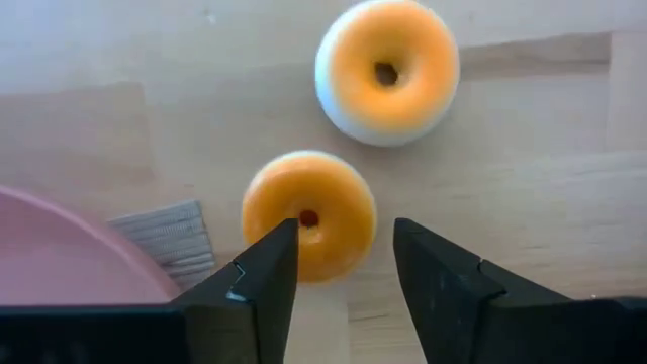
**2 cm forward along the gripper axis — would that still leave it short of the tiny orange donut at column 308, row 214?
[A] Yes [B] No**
[B]

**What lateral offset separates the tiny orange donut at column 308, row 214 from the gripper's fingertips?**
1.5 cm to the left.

